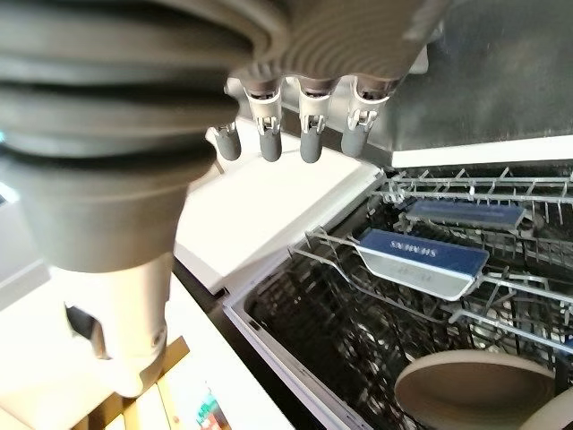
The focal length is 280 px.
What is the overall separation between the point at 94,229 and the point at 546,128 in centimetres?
41.3

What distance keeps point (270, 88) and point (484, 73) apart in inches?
11.37

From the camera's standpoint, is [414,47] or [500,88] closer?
[414,47]

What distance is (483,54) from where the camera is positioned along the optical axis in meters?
0.273

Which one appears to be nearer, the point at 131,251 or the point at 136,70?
the point at 136,70

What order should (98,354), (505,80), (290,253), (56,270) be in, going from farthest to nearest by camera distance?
1. (290,253)
2. (505,80)
3. (98,354)
4. (56,270)

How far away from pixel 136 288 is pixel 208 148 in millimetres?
44

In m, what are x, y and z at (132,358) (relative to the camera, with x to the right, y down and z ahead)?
(-0.054, 0.050, 0.109)

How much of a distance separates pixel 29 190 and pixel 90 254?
1.8 centimetres

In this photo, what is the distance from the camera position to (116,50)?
0.042m

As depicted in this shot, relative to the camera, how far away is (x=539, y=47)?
0.239m

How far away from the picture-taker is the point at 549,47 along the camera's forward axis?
23.4 cm

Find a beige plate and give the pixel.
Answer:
[474,391]

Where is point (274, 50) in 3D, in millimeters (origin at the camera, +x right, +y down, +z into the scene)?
(0, -40, 63)

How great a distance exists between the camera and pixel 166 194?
62mm

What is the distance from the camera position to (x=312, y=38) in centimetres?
6.3

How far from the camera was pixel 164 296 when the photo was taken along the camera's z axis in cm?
9.1

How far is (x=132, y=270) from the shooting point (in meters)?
0.073
